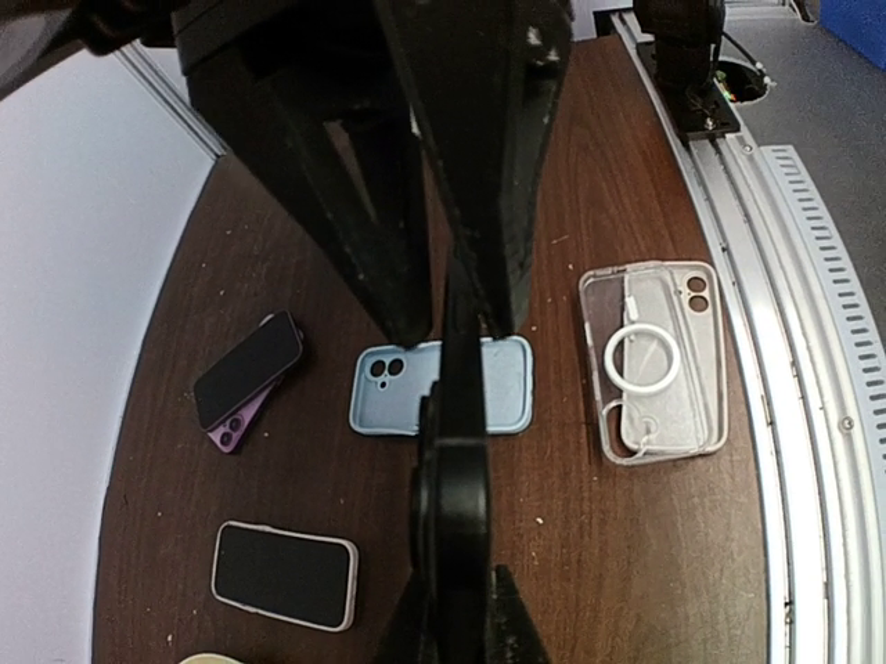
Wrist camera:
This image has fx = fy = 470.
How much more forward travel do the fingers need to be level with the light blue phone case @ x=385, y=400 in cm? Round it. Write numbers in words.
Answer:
Twenty-seven centimetres.
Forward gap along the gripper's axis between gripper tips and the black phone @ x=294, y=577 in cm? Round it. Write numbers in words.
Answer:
Sixteen centimetres.
